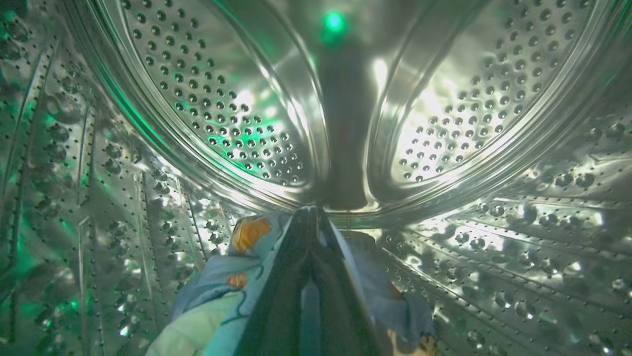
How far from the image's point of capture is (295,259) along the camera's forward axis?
72 mm

